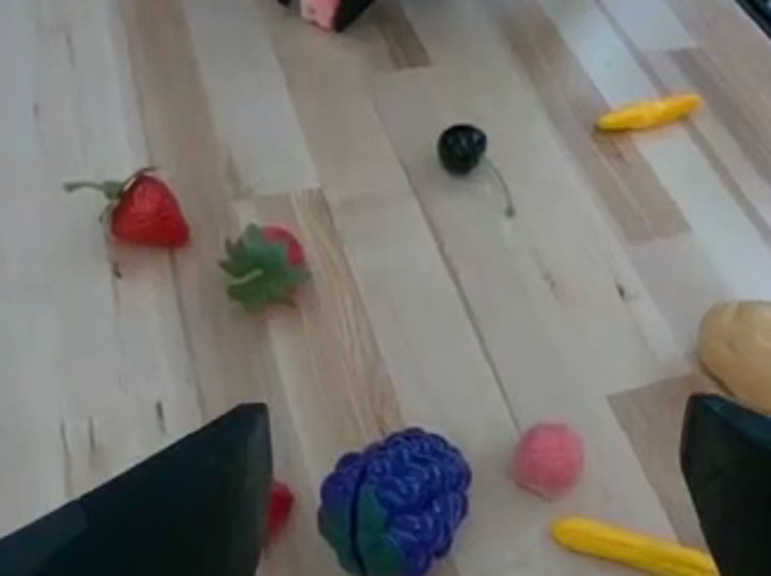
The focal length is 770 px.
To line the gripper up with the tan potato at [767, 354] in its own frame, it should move 138 millimeters to the right and 73 millimeters down.
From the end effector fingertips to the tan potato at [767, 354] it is 247 millimeters.
